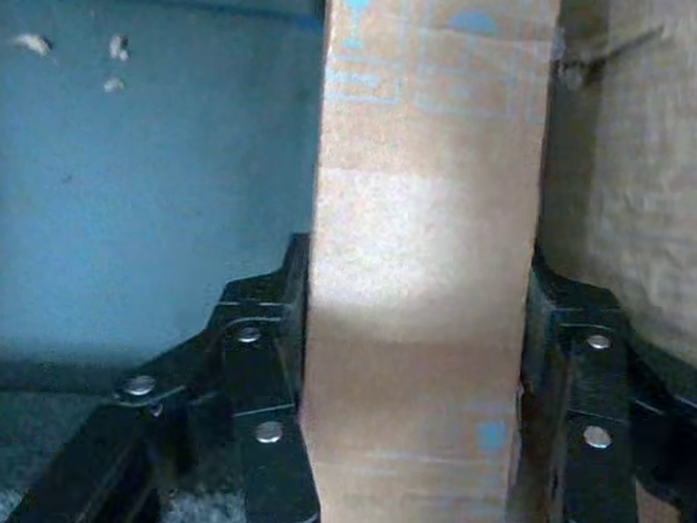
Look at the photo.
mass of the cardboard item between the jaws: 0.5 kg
Is pixel (x=54, y=520) further away from the camera than pixel (x=374, y=81)? Write 1 for yes and 0 for no.
=> 0
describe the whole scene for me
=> a black two-sided gripper with silver screws is holding a brown cardboard piece with faint blue printing on it. on the left is a blue-grey surface with a few pale bits on it, and on the right is more brown, wrinkled-looking material. the picture is a bit blurry and grainy.
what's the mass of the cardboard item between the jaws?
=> 0.5 kg
Please report the distance between the lens and pixel (x=690, y=319). Reply in plain English.
=> Roughly 12.6 centimetres from the viewpoint.
Pixel (x=4, y=247): how much farther than the box at (x=428, y=254)? Reply in plain English.
=> My estimate is 14.1 centimetres.
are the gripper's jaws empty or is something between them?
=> something is between them
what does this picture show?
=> a close-up of a black gripper with its jaws on either side of a brown cardboard box-like item.
